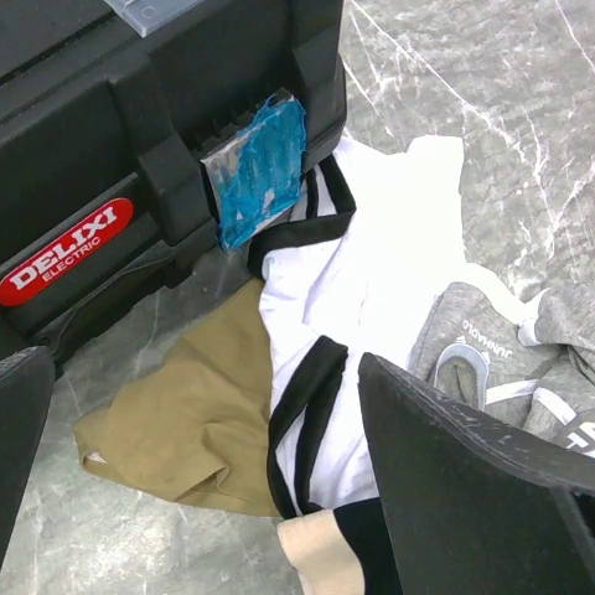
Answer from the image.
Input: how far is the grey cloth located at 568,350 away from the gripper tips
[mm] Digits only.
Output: 309
